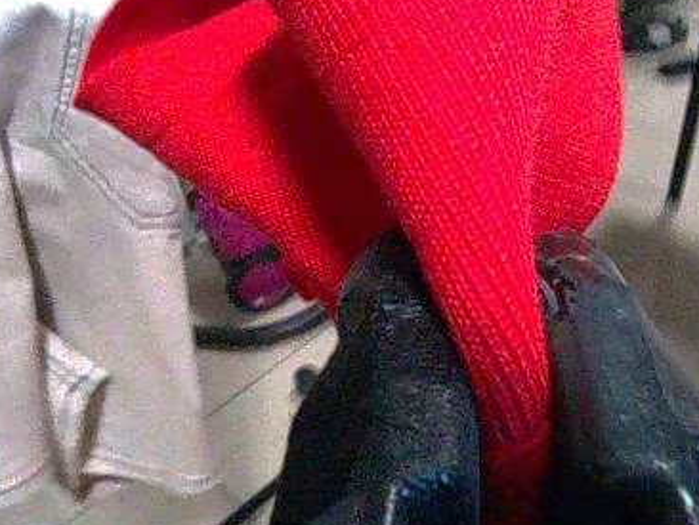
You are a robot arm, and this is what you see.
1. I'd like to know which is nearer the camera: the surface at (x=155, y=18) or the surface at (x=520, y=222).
surface at (x=520, y=222)
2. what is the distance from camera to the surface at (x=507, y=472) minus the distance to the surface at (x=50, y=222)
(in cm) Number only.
-42.4
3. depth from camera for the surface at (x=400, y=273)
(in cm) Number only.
7.1
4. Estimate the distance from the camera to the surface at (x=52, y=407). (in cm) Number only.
54.7
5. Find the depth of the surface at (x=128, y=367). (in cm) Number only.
52.5
